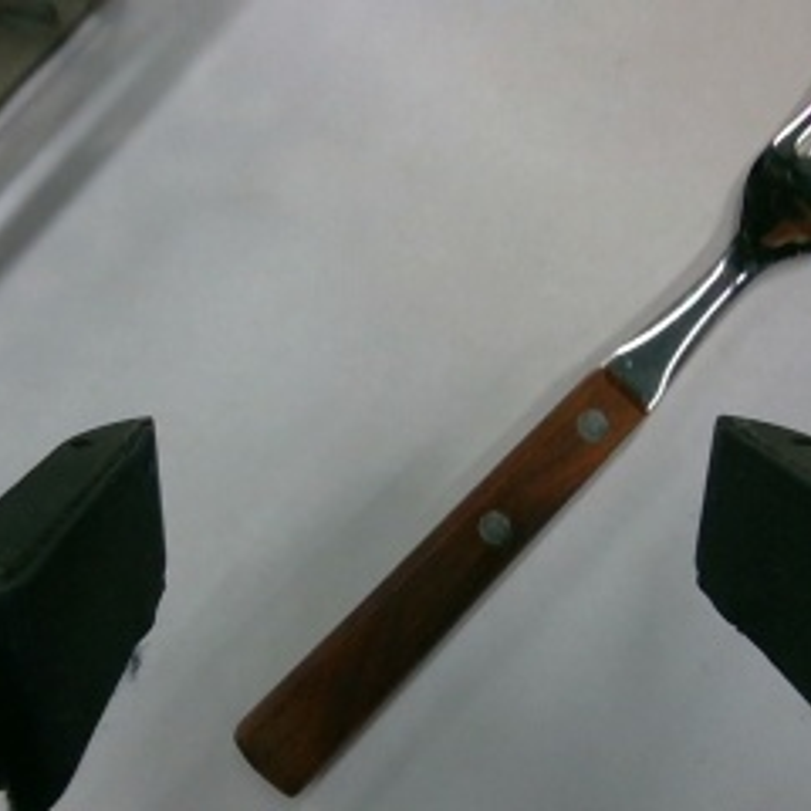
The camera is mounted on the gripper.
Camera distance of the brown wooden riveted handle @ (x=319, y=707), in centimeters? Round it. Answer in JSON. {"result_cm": 13}
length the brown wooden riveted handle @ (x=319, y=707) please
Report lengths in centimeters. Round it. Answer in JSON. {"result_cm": 10}
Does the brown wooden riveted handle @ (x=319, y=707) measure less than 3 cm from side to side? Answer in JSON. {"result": true}
